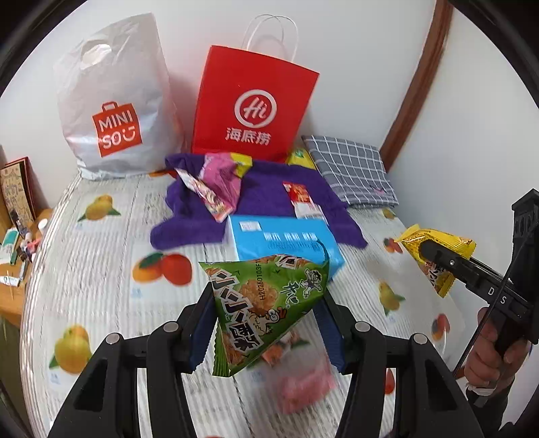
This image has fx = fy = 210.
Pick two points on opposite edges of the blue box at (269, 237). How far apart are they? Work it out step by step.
Real span ≈ 15.9 cm
Endpoints: (226, 229), (340, 251)
Span in the image = √((340 - 226)² + (251 - 229)²) = 116 px
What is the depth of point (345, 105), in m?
0.523
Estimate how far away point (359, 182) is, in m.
0.549
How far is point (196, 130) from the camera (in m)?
0.360
